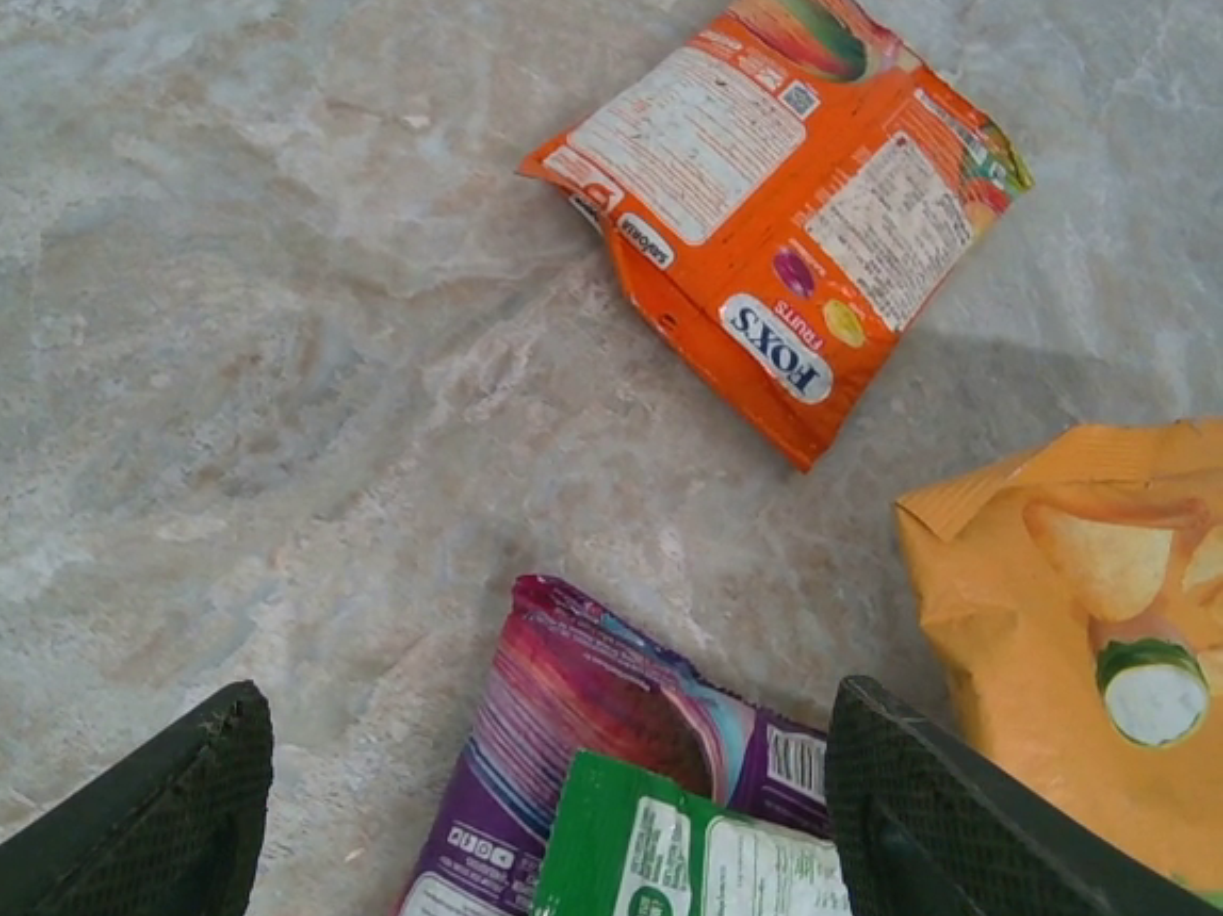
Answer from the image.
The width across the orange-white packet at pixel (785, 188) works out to 122 millimeters.
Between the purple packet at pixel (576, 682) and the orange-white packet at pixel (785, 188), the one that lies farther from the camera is the orange-white packet.
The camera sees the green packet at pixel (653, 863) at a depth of 173 millimeters.
